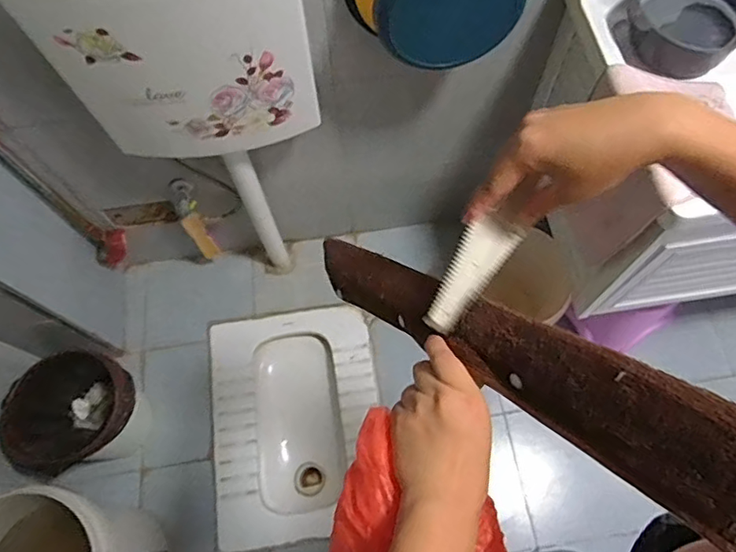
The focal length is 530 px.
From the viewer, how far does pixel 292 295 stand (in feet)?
4.888

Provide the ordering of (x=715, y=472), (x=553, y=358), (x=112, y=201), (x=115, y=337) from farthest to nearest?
(x=115, y=337) → (x=112, y=201) → (x=553, y=358) → (x=715, y=472)

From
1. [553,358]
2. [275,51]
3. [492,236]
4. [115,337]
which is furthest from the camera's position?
[115,337]

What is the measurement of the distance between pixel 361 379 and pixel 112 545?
0.633 m

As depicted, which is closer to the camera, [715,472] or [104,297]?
[715,472]

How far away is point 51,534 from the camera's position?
1.224 meters

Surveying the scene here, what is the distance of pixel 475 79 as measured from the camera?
1067 millimetres

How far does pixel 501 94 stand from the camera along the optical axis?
1120 millimetres

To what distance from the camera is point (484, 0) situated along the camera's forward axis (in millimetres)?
737

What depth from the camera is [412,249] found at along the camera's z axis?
1.588 metres

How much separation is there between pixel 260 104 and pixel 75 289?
82.2cm

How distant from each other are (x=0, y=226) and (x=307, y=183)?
656 mm

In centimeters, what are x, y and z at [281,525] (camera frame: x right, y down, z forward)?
(-20.6, 59.4, 128.6)

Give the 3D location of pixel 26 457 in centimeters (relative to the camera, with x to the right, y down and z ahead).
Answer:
(-74.4, 39.3, 117.5)

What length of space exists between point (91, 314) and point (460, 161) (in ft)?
3.377

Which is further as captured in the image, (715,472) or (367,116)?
(367,116)

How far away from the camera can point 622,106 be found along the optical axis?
0.337 metres

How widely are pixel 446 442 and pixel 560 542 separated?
3.491ft

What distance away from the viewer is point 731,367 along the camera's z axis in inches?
53.91

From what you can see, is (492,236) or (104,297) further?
(104,297)

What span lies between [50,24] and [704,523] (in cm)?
85.0

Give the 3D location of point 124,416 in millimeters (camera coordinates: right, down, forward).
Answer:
(-524, 303, 1159)

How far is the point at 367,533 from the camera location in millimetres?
379
